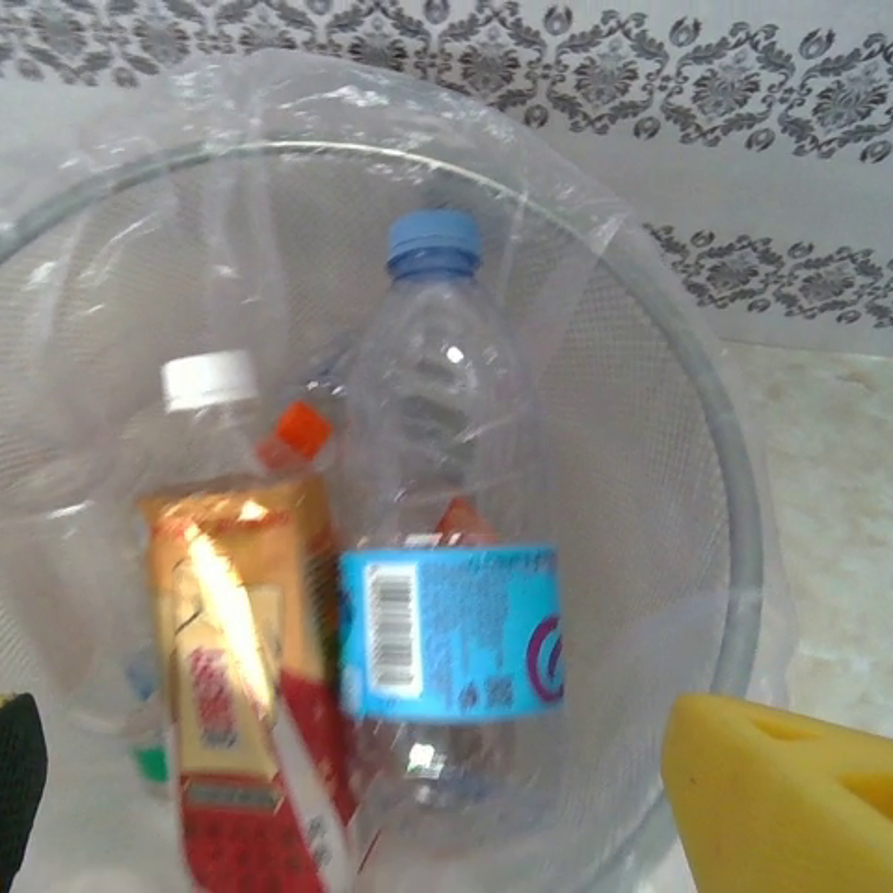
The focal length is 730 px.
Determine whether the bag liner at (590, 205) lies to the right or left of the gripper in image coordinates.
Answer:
right
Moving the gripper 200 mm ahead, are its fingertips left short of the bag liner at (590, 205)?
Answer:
no
